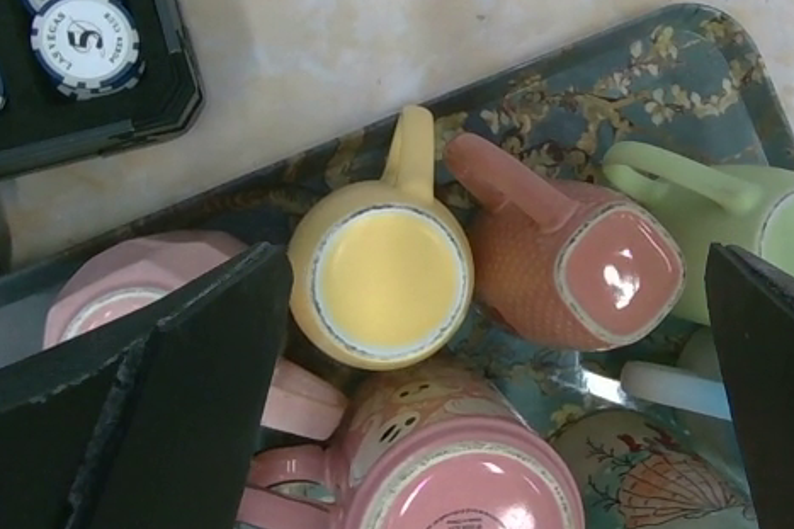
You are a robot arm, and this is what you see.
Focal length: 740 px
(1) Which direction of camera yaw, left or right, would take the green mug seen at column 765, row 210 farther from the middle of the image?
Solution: left
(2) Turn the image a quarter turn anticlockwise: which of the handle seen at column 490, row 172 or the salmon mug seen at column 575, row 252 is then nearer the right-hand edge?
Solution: the salmon mug
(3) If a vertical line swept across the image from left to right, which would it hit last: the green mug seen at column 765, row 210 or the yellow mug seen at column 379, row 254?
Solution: the green mug
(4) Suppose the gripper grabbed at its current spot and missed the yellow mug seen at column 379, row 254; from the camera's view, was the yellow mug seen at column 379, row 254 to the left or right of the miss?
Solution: left
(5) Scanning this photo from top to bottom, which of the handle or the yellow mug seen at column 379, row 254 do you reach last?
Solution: the yellow mug
